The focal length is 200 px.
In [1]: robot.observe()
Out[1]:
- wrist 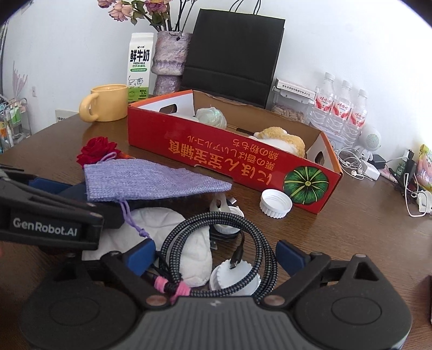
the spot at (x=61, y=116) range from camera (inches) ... 35
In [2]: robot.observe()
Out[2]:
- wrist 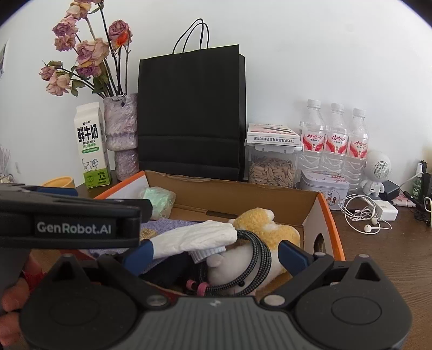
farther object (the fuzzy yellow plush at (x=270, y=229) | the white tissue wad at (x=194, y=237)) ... fuzzy yellow plush
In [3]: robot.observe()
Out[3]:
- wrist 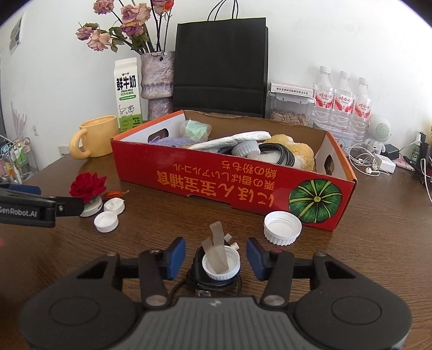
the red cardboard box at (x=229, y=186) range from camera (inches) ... 9
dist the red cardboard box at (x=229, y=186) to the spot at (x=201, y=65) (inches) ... 16
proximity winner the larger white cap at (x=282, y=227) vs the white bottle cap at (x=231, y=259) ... white bottle cap
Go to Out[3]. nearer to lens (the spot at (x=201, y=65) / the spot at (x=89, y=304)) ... spot at (x=89, y=304)
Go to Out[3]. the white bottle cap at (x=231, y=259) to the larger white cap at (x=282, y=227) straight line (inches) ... 3
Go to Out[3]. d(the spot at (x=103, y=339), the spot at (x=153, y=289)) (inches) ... 1
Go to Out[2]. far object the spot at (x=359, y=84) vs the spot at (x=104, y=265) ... spot at (x=359, y=84)
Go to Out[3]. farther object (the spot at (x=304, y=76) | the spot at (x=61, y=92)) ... spot at (x=61, y=92)
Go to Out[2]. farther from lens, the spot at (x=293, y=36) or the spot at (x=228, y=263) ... spot at (x=293, y=36)
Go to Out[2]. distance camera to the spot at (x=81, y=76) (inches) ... 16
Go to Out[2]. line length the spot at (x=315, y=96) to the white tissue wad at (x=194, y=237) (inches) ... 18
